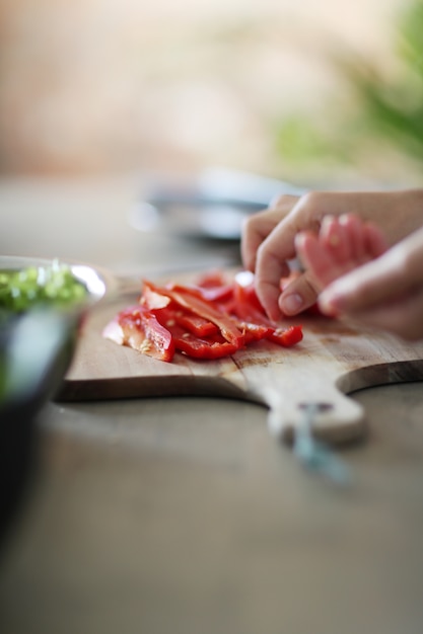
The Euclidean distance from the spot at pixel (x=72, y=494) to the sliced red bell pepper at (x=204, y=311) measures 21.6 cm.
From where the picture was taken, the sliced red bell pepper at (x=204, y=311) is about 75.0 cm away.
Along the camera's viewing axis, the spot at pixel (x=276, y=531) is 54.5 cm out.
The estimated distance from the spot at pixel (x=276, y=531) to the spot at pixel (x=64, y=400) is 17.9 cm.
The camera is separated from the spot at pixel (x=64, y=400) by 66.4 cm.
